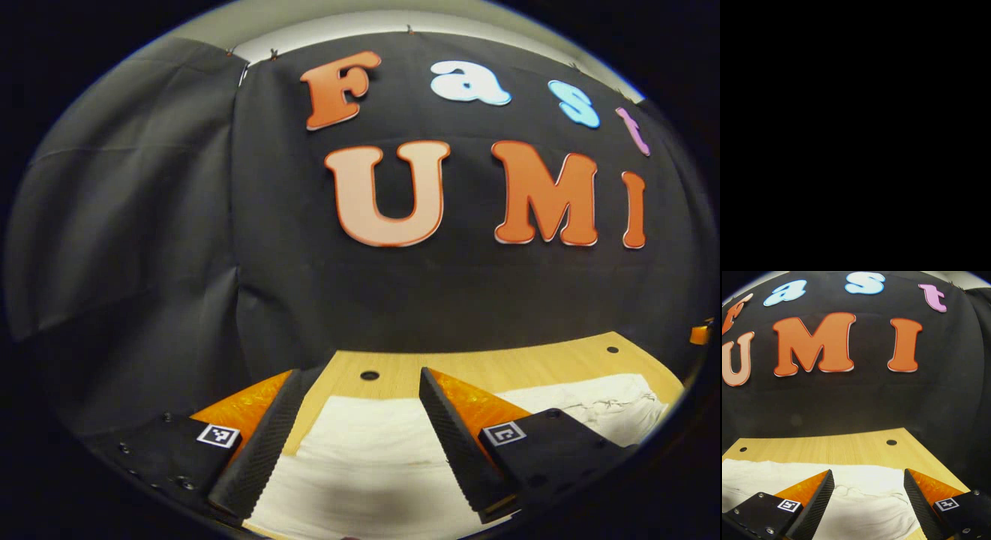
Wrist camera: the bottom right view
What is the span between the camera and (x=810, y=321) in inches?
16.47

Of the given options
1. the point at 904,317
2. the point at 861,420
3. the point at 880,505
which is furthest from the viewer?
the point at 861,420

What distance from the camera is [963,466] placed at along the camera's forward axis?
65.3cm

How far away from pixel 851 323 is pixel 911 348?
0.301 meters

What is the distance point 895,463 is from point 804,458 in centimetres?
39.0

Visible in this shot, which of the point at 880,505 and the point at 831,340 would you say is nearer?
the point at 880,505

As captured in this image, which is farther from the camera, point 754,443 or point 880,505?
point 754,443

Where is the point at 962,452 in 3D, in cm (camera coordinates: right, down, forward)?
(71.9, 35.2, 66.4)

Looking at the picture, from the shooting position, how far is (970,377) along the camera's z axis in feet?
1.818

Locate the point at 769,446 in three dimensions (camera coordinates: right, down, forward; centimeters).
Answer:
(-47.2, 23.8, 58.8)

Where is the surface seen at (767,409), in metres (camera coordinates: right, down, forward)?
(-0.445, 0.016, 0.572)

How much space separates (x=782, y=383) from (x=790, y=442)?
0.356 metres

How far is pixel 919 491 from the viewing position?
0.267 feet

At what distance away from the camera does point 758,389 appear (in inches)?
20.38

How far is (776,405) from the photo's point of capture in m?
0.571

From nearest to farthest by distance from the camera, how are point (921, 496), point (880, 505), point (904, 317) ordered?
point (921, 496)
point (880, 505)
point (904, 317)

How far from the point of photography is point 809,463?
493 millimetres

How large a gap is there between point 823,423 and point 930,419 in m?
0.612

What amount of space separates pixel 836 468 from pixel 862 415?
0.323m

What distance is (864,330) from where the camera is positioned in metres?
0.481

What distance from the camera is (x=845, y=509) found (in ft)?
0.890

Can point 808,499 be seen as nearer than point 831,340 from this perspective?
Yes

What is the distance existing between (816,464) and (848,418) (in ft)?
0.987
